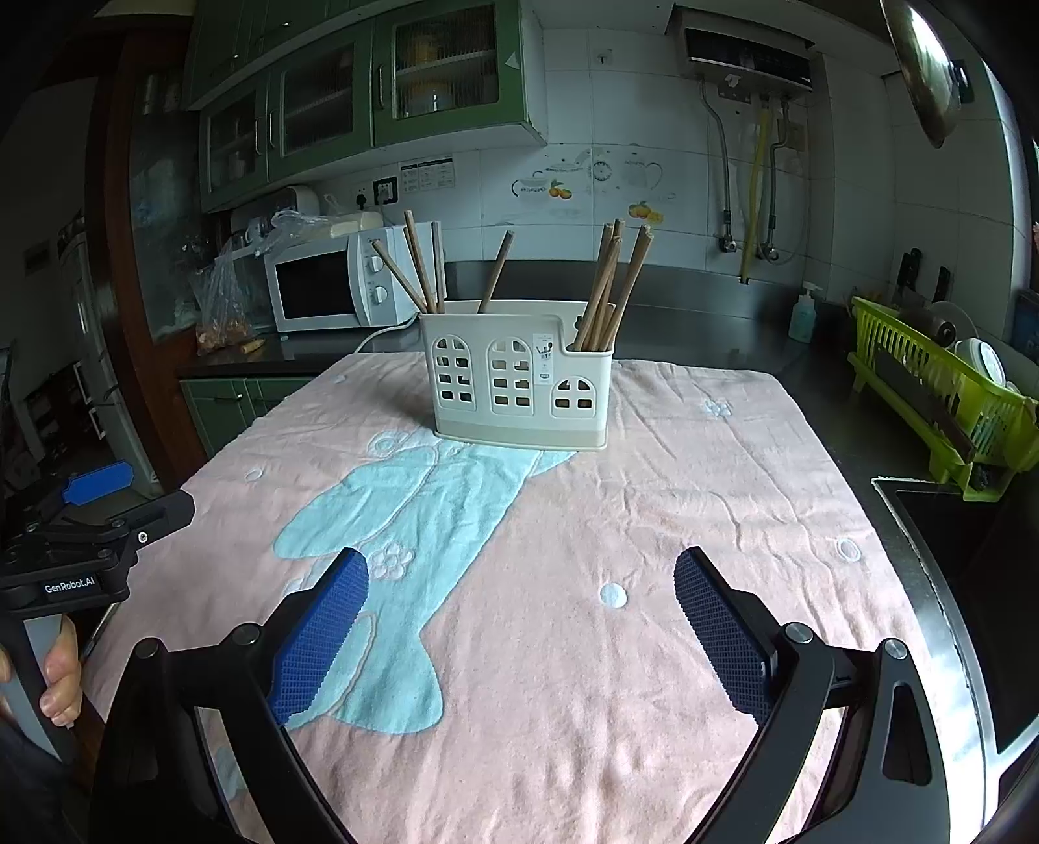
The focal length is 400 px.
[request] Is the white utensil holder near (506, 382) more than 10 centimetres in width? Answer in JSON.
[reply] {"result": true}
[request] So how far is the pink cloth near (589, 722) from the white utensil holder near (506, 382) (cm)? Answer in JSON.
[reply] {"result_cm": 30.6}
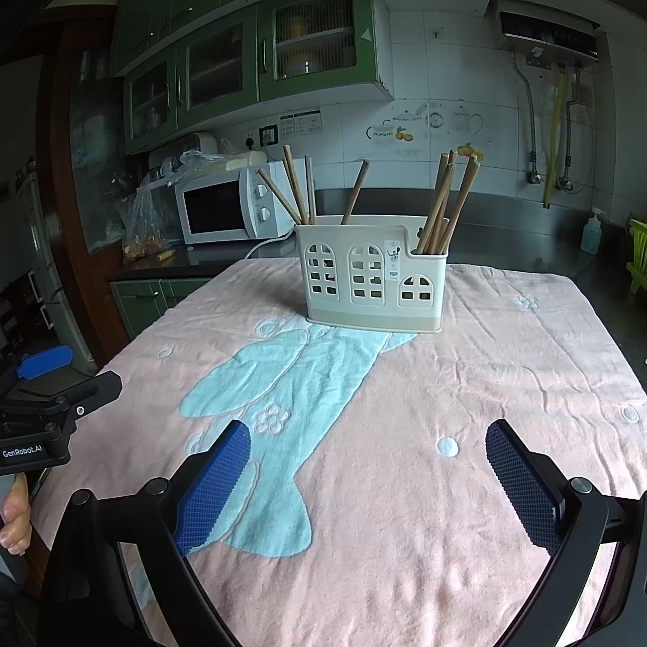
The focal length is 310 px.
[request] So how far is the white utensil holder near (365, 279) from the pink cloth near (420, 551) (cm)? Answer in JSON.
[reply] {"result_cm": 30.6}
